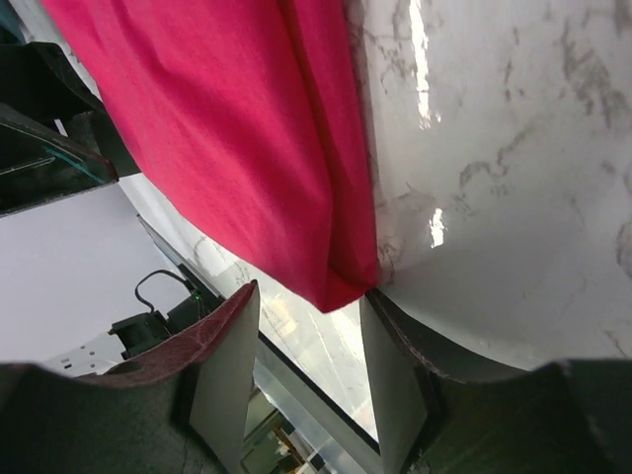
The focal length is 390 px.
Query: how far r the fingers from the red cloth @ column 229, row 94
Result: about 8.0 cm
